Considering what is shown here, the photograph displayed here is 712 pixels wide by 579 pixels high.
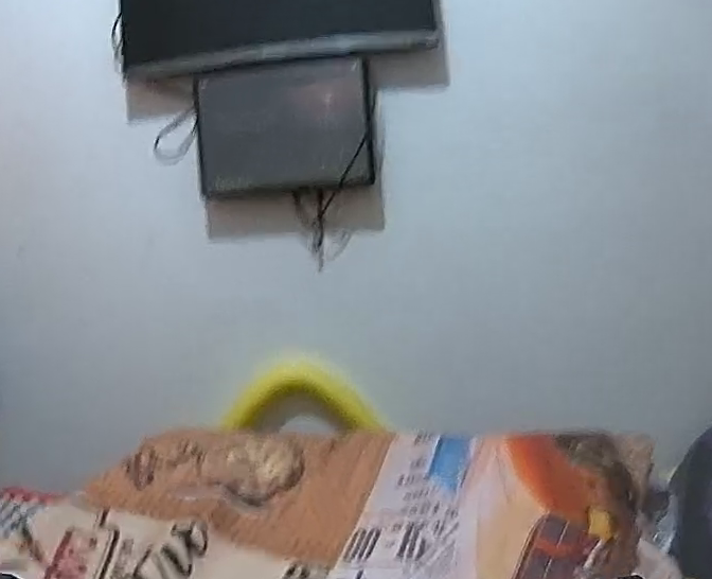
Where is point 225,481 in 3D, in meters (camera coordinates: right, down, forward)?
(-0.150, 0.218, 0.716)

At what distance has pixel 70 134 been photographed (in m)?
1.531

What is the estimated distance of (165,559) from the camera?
0.567 meters

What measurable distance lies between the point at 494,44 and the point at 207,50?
2.148 feet

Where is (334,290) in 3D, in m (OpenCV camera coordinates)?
(-0.051, 0.001, 1.535)

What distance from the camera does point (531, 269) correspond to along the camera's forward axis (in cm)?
149.9

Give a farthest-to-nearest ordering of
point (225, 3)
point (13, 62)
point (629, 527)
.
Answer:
point (13, 62), point (225, 3), point (629, 527)

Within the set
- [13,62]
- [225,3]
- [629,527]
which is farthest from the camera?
[13,62]

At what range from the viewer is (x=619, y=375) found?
1512 millimetres

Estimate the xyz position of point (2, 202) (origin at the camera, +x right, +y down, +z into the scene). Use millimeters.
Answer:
(-925, -264, 1557)

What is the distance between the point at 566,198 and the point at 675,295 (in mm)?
362

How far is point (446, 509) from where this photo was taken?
668mm

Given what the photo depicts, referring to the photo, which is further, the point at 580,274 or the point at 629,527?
the point at 580,274

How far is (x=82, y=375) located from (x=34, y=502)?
2.174 feet

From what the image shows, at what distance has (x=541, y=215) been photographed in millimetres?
1482

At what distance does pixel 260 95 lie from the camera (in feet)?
4.644

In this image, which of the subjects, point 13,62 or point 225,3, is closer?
point 225,3

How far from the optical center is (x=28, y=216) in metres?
1.559

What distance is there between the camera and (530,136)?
1465 millimetres

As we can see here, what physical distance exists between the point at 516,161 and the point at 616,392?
605 millimetres

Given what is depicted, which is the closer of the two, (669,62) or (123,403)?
(669,62)

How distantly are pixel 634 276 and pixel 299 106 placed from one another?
0.867 m

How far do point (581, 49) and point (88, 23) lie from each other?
1205 millimetres
